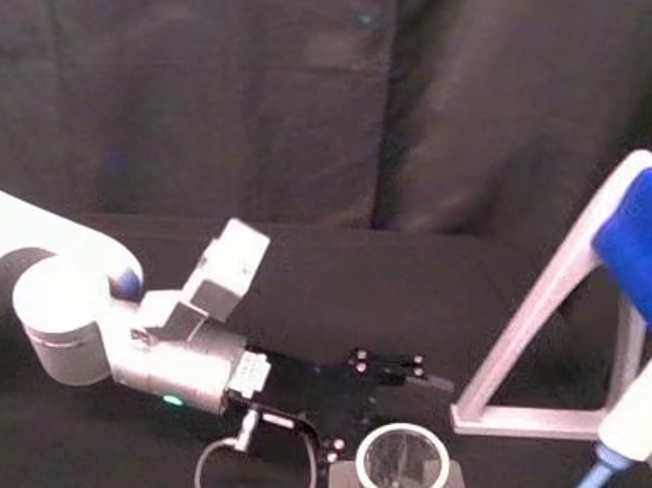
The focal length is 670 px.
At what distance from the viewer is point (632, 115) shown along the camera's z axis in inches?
32.39

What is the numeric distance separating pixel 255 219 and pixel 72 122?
0.251 m

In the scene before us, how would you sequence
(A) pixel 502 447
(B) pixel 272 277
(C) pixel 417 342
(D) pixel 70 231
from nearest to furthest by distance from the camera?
(D) pixel 70 231 < (A) pixel 502 447 < (C) pixel 417 342 < (B) pixel 272 277

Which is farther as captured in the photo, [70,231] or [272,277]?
[272,277]

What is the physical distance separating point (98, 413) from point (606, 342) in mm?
755

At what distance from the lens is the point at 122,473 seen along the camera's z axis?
0.522 meters

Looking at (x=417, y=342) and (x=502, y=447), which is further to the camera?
(x=417, y=342)

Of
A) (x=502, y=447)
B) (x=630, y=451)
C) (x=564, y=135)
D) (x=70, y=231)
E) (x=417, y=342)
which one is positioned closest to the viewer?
(x=630, y=451)

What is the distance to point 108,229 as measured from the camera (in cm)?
84.4

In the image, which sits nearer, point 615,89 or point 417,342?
point 417,342

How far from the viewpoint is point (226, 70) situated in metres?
0.787

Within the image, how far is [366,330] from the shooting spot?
0.720 meters

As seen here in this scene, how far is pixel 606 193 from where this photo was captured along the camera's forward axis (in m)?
0.482

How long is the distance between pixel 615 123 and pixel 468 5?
0.240 m

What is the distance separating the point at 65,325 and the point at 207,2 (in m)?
0.447

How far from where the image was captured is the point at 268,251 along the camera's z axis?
2.723ft

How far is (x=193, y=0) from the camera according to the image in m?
0.746

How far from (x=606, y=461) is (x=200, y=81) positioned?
60.5cm

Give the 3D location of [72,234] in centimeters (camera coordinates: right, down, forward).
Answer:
(-18.1, -0.6, 48.6)

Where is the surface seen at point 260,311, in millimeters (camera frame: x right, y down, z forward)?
(-71, 73, 729)

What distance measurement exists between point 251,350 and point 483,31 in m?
0.503

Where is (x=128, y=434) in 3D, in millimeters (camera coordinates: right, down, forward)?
(-164, 159, 556)

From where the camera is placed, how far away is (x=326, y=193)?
0.878 meters
